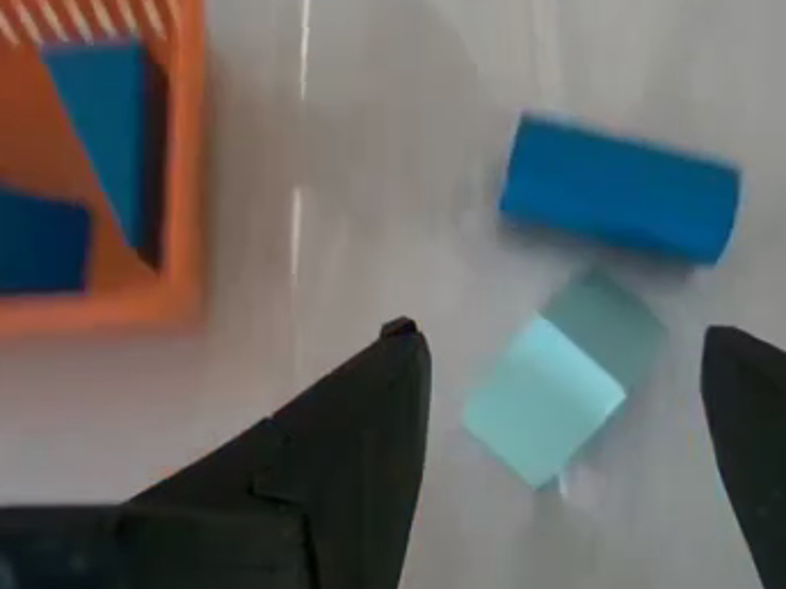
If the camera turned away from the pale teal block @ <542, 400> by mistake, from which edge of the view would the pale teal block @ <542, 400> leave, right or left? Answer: right
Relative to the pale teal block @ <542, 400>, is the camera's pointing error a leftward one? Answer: yes
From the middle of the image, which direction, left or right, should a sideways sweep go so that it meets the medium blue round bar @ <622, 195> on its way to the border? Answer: right
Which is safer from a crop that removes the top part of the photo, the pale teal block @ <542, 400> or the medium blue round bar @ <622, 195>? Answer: the pale teal block
